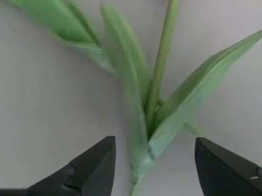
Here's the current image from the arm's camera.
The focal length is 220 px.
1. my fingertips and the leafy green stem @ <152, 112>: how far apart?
around 0.6 inches
